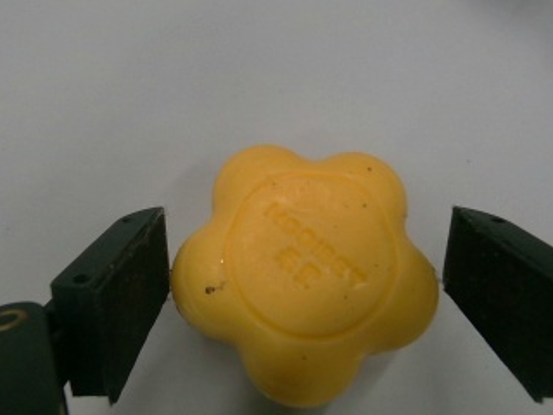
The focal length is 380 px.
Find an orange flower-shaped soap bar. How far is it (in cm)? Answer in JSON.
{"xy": [305, 284], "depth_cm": 8.5}
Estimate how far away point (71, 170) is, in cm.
12.7
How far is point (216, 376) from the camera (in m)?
0.108
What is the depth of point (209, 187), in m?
0.126
